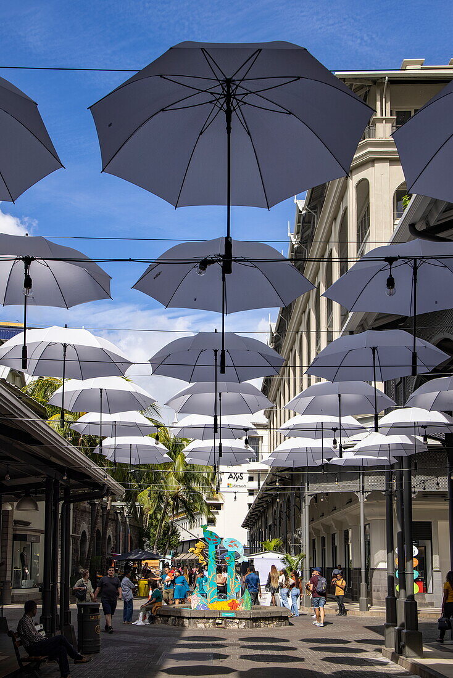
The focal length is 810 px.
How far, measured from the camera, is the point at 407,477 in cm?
1842

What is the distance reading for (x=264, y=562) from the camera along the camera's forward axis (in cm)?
3738

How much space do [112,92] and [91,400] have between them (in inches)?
550

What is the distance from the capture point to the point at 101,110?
29.0 ft

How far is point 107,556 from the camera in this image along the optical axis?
4925 centimetres

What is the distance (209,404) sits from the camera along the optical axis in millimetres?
23906

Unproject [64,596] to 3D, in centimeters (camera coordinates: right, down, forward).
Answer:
(-370, 589, 1848)

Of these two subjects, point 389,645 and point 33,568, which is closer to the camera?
point 389,645

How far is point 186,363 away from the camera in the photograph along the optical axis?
776 inches

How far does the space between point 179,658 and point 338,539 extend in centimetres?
2587

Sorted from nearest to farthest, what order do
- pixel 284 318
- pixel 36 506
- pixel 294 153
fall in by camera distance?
1. pixel 294 153
2. pixel 36 506
3. pixel 284 318

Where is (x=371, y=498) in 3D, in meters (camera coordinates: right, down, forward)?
(5.99, 6.60, 33.41)

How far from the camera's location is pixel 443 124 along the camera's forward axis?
27.8 ft

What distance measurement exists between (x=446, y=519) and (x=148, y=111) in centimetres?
2749

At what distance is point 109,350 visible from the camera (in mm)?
17703

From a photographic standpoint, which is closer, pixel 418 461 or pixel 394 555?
pixel 394 555

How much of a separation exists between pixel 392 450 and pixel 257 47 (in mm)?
15418

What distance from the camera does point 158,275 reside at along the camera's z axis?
581 inches

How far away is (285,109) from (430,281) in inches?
244

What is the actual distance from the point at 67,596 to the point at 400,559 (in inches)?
299

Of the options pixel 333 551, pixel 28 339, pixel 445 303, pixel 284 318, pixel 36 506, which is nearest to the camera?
pixel 445 303

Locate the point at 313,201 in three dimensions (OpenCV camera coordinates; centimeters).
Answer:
(482, -761, 4469)

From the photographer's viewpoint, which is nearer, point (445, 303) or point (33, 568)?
point (445, 303)
